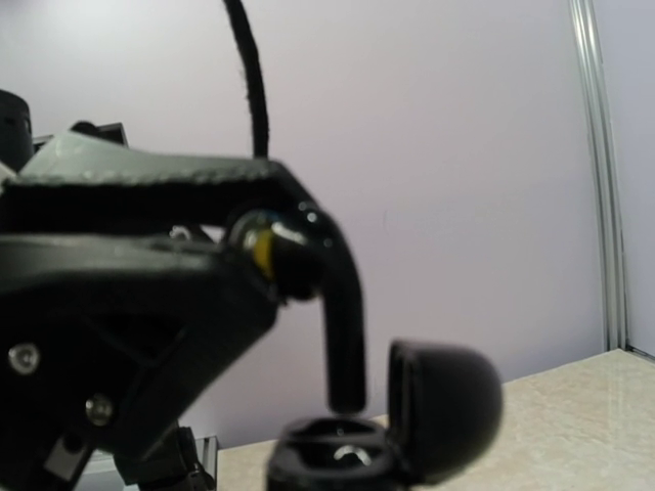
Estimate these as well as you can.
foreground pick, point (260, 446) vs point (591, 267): point (260, 446)
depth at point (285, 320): 0.79 meters
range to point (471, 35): 0.79 meters
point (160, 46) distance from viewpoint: 0.71 meters
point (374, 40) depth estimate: 0.76 meters
